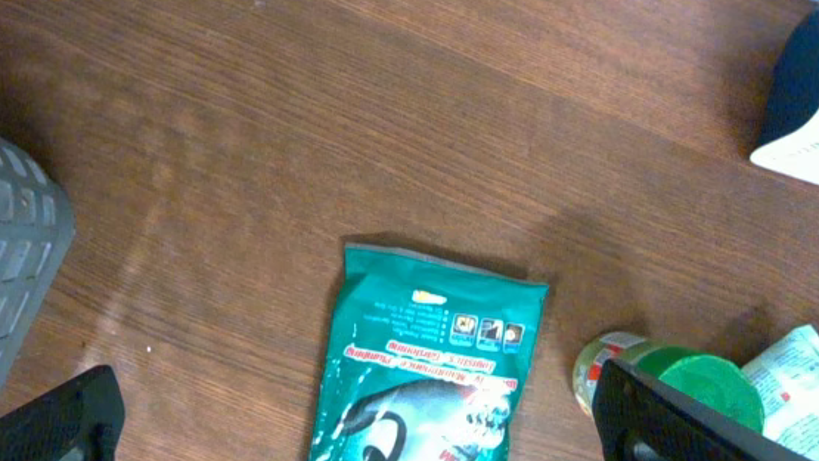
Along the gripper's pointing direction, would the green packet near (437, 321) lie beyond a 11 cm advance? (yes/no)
Yes.
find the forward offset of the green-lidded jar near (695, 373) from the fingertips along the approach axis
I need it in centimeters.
12.6 cm.
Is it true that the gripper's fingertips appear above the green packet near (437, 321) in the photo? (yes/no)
No.
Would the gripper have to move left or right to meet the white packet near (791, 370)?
Right.
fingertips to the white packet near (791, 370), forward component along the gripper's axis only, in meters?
0.171 m.
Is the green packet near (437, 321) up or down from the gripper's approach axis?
Down.
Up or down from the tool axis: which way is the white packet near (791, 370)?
Down.
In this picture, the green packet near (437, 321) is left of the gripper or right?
Right.
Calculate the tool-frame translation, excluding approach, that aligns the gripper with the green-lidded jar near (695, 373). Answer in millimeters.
183 mm to the right, then 116 mm down.
